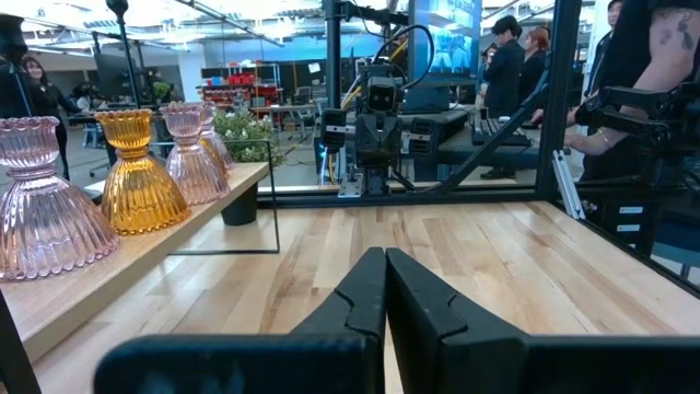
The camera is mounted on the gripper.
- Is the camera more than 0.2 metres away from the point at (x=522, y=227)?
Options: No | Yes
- Yes
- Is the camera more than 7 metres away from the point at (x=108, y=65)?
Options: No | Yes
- No
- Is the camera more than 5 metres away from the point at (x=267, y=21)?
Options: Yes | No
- No
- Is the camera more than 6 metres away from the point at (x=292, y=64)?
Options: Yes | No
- No
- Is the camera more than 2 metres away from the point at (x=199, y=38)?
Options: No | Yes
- Yes
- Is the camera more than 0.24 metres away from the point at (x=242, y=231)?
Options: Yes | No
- Yes
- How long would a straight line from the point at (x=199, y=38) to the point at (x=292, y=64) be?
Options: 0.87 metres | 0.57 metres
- 0.87 metres
